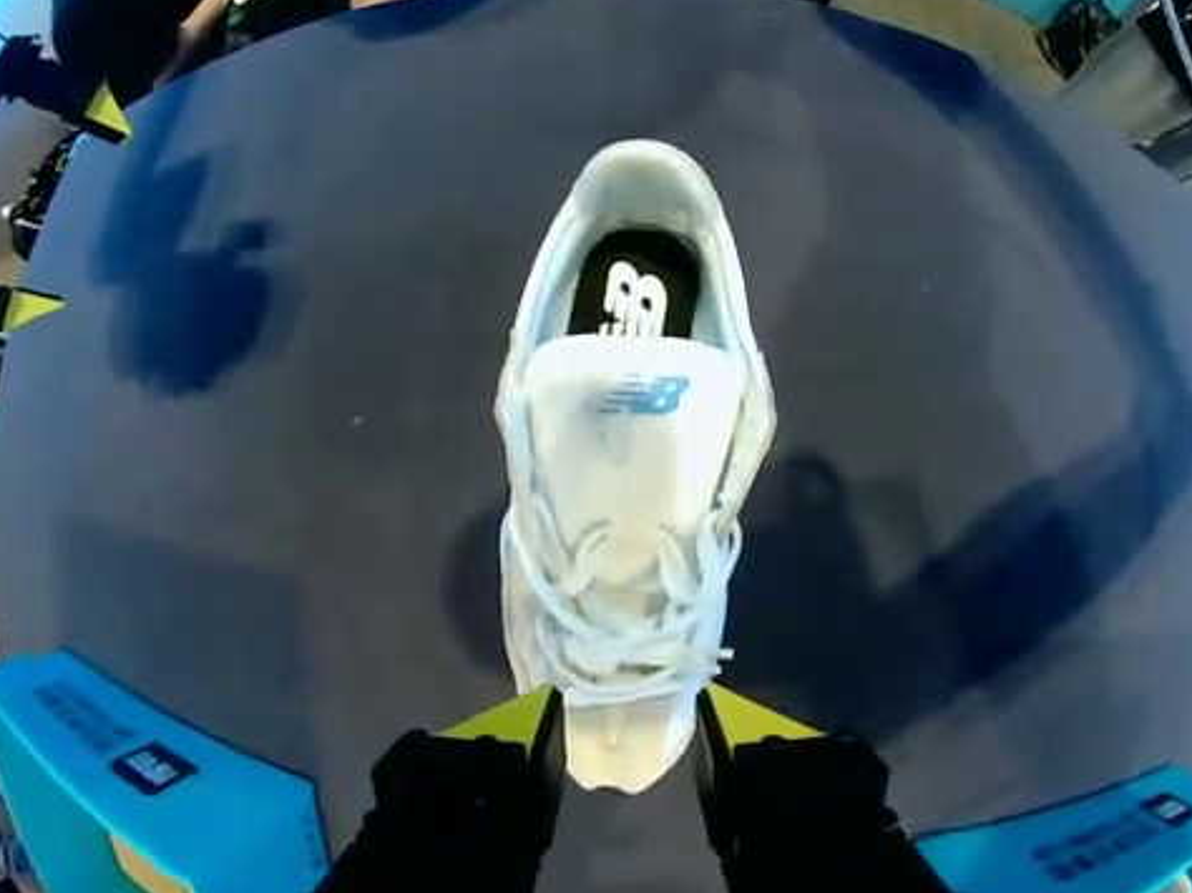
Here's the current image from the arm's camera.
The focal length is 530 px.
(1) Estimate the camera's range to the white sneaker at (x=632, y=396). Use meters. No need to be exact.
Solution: 0.17 meters
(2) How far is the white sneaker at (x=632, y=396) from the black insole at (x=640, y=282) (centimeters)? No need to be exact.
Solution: 9 centimeters
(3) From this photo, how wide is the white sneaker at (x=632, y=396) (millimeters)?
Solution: 85 millimeters
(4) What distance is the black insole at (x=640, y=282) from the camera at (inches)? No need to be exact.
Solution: 9 inches
